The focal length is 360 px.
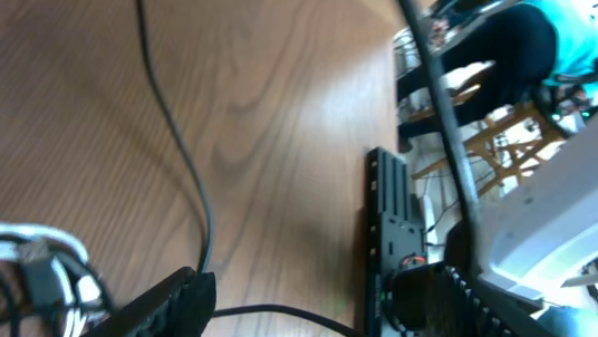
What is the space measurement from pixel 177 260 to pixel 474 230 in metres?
0.234

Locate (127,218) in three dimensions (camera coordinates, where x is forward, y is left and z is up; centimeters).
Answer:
(29.0, 13.2, -3.8)

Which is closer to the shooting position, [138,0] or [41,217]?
[41,217]

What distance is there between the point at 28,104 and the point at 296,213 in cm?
24.7

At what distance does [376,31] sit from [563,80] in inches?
42.66

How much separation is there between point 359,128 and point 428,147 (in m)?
1.911

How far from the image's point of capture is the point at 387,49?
0.680 metres

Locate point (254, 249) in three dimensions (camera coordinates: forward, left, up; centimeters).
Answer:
(34.4, 4.0, -7.5)

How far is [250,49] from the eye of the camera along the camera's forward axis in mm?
450

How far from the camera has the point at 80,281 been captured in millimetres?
245

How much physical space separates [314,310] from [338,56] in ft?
1.255

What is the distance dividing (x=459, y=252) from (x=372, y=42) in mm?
478

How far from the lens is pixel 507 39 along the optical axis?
4.254ft

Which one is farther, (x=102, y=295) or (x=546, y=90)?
(x=546, y=90)

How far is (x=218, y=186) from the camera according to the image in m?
0.347

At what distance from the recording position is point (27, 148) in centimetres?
26.9

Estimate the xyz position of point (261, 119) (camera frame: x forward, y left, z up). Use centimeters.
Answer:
(41.4, 4.1, 5.5)

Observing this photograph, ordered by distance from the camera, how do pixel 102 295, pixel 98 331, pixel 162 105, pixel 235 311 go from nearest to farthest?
1. pixel 98 331
2. pixel 102 295
3. pixel 235 311
4. pixel 162 105

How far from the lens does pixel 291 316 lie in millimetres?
338

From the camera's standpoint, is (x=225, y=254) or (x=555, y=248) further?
(x=225, y=254)

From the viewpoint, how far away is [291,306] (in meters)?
0.342

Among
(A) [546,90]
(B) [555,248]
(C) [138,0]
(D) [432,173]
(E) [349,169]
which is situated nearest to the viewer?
(B) [555,248]

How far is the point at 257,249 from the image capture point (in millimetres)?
345
